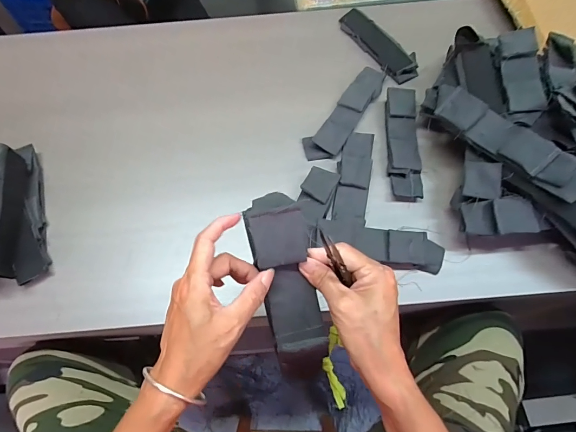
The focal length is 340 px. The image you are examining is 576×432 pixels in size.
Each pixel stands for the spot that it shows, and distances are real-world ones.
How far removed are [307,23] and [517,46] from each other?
36.1 cm

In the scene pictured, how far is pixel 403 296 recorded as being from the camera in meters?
0.464

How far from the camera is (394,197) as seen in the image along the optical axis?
509 mm

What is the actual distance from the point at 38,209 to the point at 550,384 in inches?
60.10

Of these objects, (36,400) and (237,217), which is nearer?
(237,217)

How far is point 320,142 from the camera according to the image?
0.540 m

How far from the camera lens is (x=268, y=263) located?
0.982 ft

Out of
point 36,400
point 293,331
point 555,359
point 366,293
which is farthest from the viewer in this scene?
point 555,359

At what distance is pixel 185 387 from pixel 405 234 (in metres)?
0.330

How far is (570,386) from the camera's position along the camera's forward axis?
110.6cm

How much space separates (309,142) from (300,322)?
0.320 m

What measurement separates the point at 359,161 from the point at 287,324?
0.990ft

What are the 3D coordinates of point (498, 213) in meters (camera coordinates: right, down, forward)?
(0.268, -0.004, 0.450)

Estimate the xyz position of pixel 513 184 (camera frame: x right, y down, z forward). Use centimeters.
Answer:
(29.0, -4.0, 45.6)

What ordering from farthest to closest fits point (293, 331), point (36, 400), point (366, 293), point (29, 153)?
point (29, 153)
point (36, 400)
point (293, 331)
point (366, 293)

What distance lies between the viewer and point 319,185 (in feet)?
1.627

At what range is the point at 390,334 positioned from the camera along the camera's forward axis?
270 millimetres

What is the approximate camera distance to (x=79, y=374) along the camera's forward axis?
1.510ft

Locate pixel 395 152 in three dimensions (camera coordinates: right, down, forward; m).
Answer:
(0.163, -0.097, 0.529)

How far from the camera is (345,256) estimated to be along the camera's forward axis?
301 millimetres

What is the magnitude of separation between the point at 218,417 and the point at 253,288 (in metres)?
0.944

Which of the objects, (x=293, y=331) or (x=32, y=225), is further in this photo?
(x=32, y=225)

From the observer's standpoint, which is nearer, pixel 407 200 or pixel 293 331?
pixel 293 331
